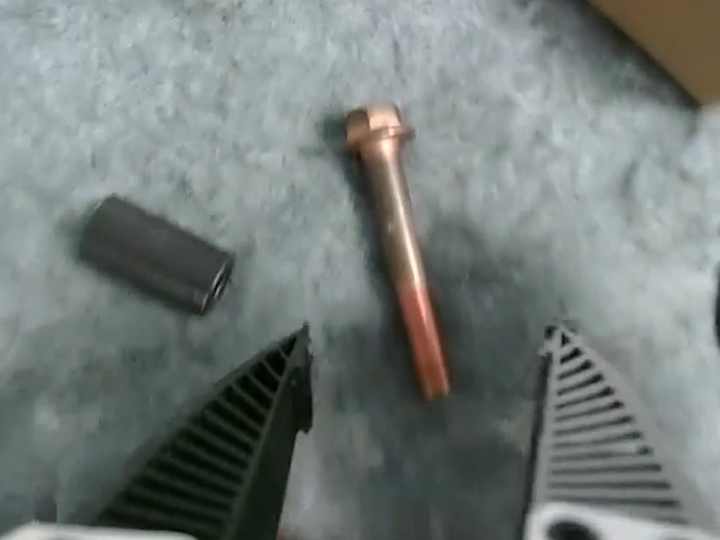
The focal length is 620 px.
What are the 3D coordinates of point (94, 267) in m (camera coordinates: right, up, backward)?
(-0.070, 0.001, -0.163)

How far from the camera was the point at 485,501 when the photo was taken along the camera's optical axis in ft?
0.525

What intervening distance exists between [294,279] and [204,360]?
0.031 m

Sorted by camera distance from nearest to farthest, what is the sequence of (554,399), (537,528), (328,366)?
(537,528) < (554,399) < (328,366)

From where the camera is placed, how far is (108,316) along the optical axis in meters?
0.161

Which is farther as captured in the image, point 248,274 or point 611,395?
point 248,274

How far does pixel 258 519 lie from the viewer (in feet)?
0.309

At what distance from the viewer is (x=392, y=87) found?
0.579ft

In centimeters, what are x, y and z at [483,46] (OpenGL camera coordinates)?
(3.6, 6.5, -18.0)

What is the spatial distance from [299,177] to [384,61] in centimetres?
4.2

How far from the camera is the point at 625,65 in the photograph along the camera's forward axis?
0.182 metres

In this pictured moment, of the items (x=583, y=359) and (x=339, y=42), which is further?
(x=339, y=42)

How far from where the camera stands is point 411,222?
6.48 inches

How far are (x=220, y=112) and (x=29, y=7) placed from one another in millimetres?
62

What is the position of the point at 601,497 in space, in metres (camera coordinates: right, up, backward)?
(0.032, -0.030, -0.084)

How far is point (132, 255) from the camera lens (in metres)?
0.151

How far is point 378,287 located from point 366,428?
0.121 ft

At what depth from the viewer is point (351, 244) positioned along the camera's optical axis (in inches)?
6.63

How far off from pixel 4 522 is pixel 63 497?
0.015 meters

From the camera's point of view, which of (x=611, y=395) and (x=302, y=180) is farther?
(x=302, y=180)

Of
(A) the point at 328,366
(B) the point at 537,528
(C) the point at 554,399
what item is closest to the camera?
(B) the point at 537,528

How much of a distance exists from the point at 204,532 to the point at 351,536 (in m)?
0.084

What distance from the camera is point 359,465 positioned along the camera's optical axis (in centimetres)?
15.9
